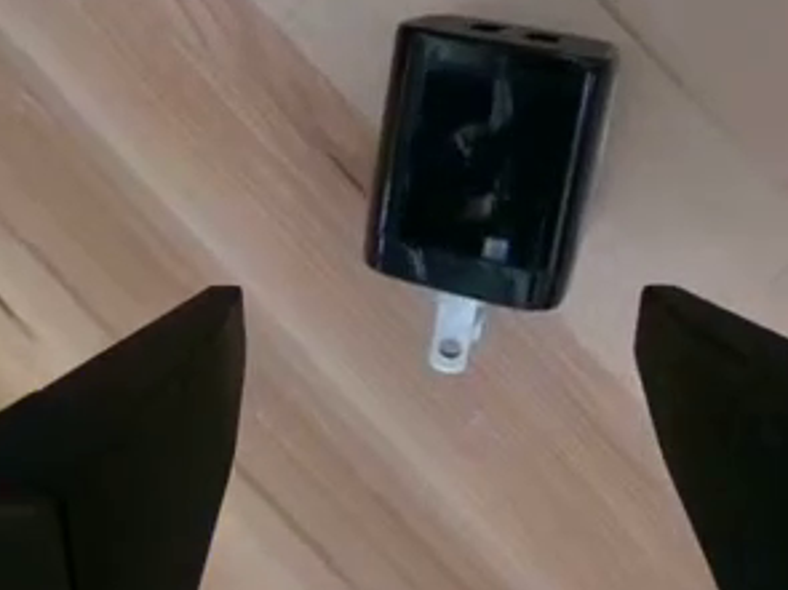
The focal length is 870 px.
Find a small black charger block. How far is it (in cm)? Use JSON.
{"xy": [503, 86], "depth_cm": 12.0}
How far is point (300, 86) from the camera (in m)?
0.163
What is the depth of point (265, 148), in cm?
16.8
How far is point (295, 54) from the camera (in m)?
0.161
